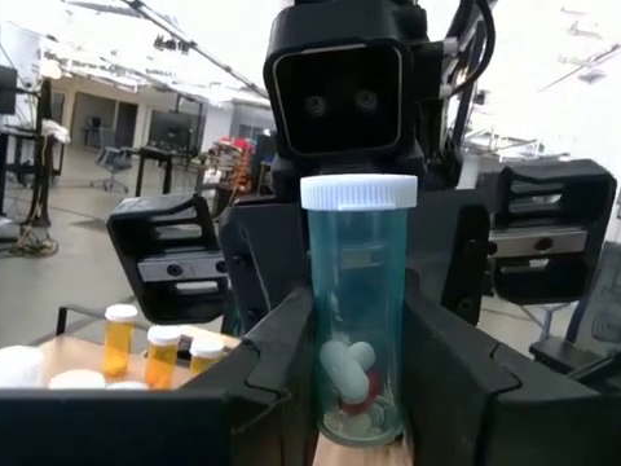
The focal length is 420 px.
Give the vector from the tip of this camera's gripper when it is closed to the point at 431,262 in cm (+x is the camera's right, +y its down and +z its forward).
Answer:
(2.8, -1.0, 3.6)

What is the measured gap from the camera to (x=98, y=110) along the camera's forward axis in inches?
204.83

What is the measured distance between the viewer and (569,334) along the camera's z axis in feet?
6.996

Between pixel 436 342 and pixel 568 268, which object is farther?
pixel 568 268

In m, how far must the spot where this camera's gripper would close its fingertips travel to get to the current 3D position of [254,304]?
0.059

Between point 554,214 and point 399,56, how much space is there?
9.1cm

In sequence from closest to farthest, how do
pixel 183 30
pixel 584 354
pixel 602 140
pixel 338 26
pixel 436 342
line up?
pixel 436 342 < pixel 338 26 < pixel 584 354 < pixel 602 140 < pixel 183 30

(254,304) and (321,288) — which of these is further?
(254,304)

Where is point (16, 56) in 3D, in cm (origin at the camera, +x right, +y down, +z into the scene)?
(-302.8, -181.8, 438.8)

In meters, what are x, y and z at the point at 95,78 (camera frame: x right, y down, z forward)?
(-2.549, -1.831, 5.028)

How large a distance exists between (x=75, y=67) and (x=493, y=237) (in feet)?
19.226

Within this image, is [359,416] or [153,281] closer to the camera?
[359,416]

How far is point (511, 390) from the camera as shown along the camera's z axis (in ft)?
0.189

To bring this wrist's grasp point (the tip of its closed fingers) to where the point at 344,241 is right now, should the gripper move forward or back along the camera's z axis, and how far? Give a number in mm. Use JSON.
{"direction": "back", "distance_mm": 19}

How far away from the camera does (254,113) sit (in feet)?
18.367

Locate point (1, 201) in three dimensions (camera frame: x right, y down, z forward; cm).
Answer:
(-275.8, -28.3, 380.7)

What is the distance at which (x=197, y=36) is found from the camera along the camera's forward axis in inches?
193.30

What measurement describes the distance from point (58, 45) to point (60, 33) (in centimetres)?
14.8

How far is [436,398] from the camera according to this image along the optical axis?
76 millimetres

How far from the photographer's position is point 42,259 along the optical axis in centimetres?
342.2

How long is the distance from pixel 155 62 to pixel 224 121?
1.047 metres

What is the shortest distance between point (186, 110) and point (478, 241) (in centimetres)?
577.9

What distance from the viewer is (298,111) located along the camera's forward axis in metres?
0.163

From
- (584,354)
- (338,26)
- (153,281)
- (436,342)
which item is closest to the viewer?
(436,342)

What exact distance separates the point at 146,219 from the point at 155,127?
5.692 metres

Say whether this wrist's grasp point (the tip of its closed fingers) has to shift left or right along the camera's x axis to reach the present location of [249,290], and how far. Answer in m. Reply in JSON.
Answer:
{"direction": "left", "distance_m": 0.037}

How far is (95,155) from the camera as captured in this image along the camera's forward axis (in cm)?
562.0
